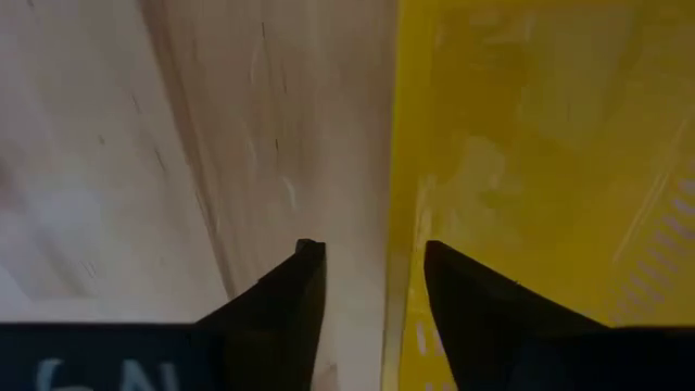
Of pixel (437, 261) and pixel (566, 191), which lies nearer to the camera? Pixel (437, 261).
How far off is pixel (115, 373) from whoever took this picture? 1.4 inches.
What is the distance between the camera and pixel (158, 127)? 4.7 inches.
